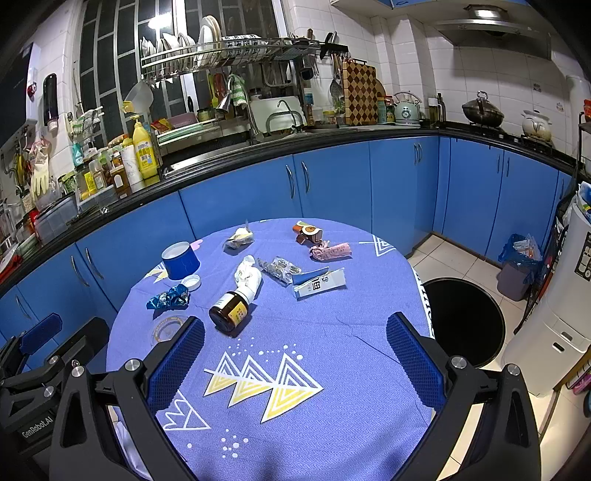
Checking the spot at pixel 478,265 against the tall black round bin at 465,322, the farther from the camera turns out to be the spot at pixel 478,265.
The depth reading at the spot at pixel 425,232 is 1380 mm.
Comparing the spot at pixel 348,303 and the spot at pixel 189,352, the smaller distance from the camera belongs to the spot at pixel 189,352.
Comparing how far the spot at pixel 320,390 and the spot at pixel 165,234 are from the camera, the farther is the spot at pixel 165,234.
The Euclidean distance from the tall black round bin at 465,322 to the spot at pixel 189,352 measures 555 mm.
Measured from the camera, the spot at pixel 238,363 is 257 mm away.
